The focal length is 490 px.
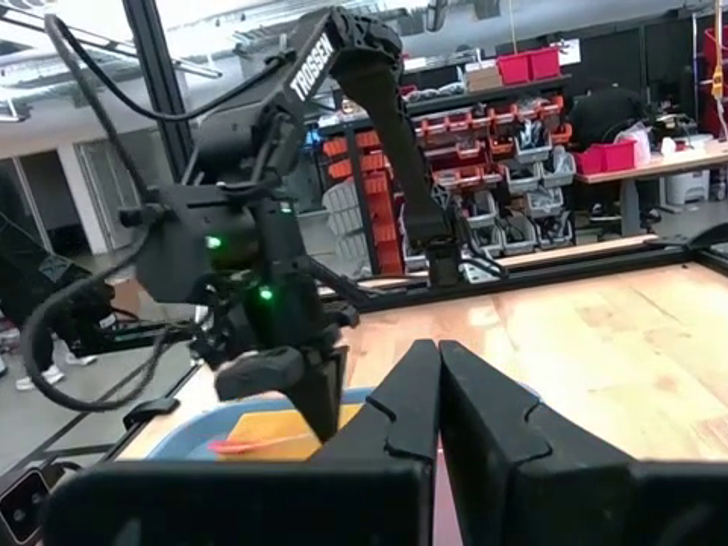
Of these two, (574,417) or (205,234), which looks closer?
(205,234)

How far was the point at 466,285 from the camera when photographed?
0.747 meters

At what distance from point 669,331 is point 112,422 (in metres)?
2.597

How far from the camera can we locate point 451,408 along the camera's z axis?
0.083m

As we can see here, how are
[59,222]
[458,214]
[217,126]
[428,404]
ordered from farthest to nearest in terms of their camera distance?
[59,222] > [458,214] > [217,126] > [428,404]

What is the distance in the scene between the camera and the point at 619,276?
2.315 feet

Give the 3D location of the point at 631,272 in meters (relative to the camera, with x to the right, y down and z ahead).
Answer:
(0.404, -0.001, 0.716)

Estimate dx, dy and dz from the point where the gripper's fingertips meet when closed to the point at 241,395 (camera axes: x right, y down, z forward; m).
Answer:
(-0.096, 0.062, 0.218)

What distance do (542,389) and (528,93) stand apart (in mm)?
2152

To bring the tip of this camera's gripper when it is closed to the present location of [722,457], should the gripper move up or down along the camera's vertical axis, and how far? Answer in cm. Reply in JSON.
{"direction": "down", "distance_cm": 11.2}

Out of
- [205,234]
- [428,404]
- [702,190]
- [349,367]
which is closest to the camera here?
[428,404]

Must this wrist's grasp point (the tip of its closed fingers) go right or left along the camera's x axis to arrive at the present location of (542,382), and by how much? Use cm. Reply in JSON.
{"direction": "right", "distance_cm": 16.0}

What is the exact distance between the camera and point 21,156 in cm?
473.2

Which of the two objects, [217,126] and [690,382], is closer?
[217,126]

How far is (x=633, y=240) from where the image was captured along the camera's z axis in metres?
0.815

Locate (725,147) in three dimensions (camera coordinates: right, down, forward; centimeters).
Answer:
(180.2, -62.3, 233.1)

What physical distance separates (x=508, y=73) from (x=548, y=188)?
578 millimetres

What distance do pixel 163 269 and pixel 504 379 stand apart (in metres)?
0.285

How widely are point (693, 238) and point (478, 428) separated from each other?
81.1cm

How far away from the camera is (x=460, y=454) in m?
0.080

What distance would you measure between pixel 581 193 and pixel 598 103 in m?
0.578

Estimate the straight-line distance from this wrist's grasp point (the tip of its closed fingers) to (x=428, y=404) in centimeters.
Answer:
3.7

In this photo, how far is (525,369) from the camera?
50.4 cm

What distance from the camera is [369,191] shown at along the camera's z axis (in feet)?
8.952

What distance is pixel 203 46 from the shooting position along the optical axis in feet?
14.678

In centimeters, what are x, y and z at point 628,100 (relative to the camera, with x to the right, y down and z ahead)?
(154.5, -100.4, 276.7)
